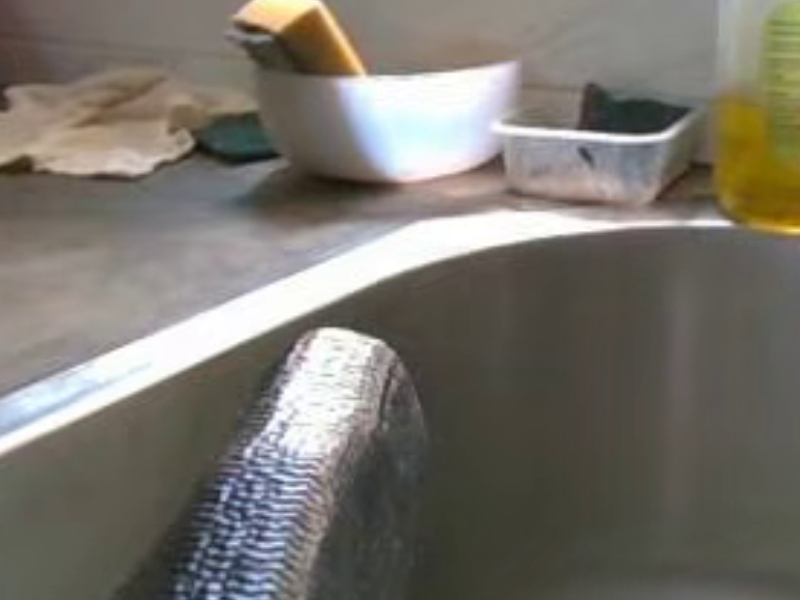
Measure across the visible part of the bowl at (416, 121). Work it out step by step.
Actual size: about 10.9 cm
Edge pixels: (266, 127), (501, 119)
Size in pixels = sqrt((501 - 266)^2 + (127 - 119)^2) = 235 px
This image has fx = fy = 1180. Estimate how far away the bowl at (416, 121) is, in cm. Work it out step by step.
Depth = focal length * actual size / size in pixels = 1180 * 10.9 / 235 = 54.7 cm
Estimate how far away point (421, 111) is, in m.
0.513
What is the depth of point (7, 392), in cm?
33.6
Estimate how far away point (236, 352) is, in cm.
37.0
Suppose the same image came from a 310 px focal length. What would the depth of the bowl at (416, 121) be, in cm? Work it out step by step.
Depth = focal length * actual size / size in pixels = 310 * 10.9 / 235 = 14.4 cm
